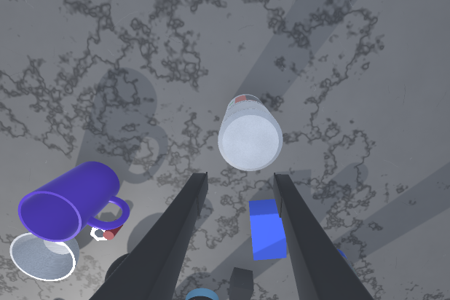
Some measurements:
* **the bowl at (44,257) alignment move from the tool axis (cm; positive means right and up):** (-33, -23)
* **fingertip move to the cap at (111,233) (cm; use signs: + is right and up and forward):** (-20, -17, 16)
* **the point at (352,136) distance along gripper axis (cm):** 20
* **fingertip-to-mug at (83,196) lateral offset (cm; positive means right):** -19
